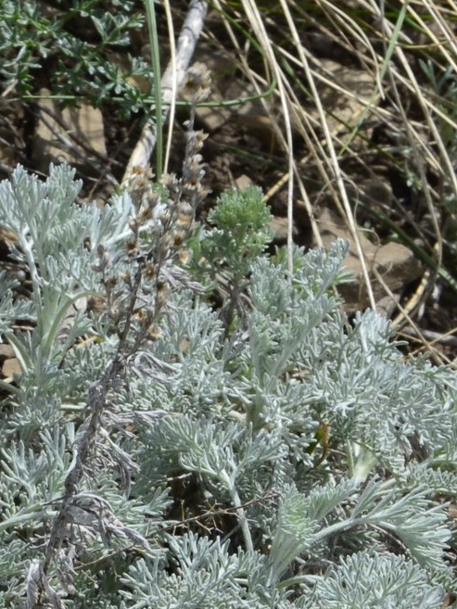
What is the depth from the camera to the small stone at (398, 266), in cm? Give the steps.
Edges: (387, 242), (399, 293)
Physical size parallel to the image plane ≈ 13.5 cm
Apparent size = √((399 − 387)² + (293 − 242)²) = 52 px
Focal length ≈ 1380 px
Distance = focal length × physical size / apparent size = 1380 × 13.5 / 52 = 358.3 cm
